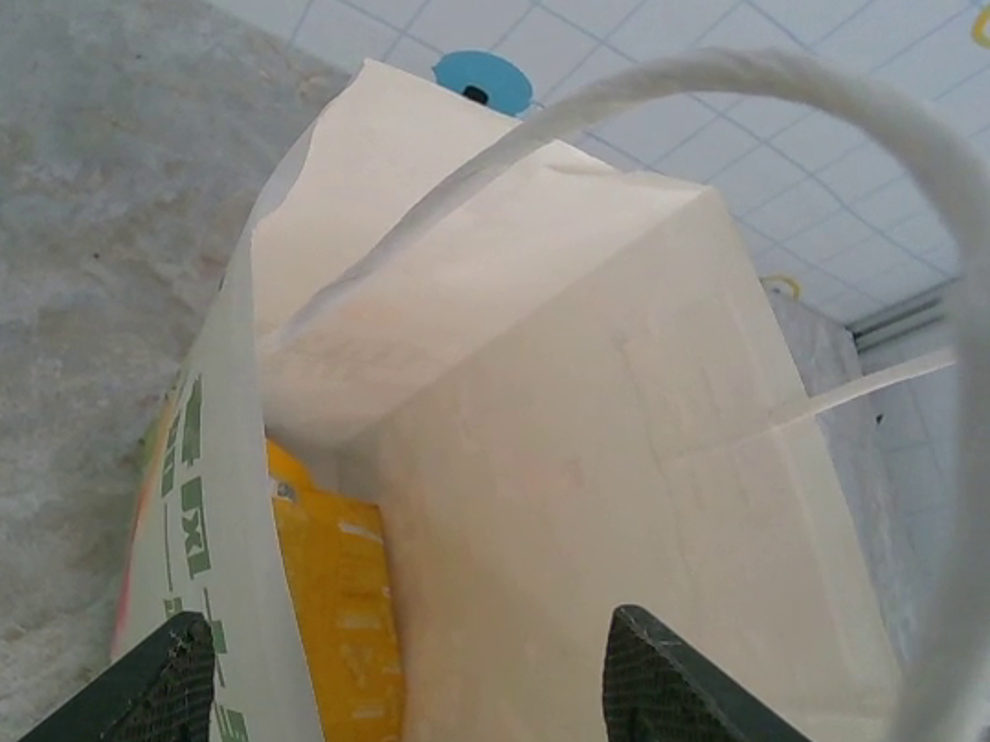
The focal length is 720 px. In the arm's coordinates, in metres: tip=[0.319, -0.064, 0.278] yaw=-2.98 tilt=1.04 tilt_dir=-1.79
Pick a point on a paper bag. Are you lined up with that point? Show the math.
Paper bag: at (551, 393)
Where the gripper would land if lowered vertically: (62, 714)
Offset right in the image ≈ 0.118 m
Offset up in the image ≈ 0.104 m
Image right, in the arm's axes = (cos(yaw), sin(yaw)) = (cos(-2.98), sin(-2.98)) = (-0.987, -0.161)
Image up, in the arm's axes = (-sin(yaw), cos(yaw)) = (0.161, -0.987)
Move = offset right * image right + offset up * image up = 0.118 * (-0.987, -0.161) + 0.104 * (0.161, -0.987) = (-0.100, -0.122) m
New position = tip + move = (0.319, -0.064) + (-0.100, -0.122) = (0.219, -0.186) m
Distance to move = sqrt((-0.100)^2 + (-0.122)^2) = 0.158 m
Lined up (within 0.02 m)? 0.158 >= 0.02, so no
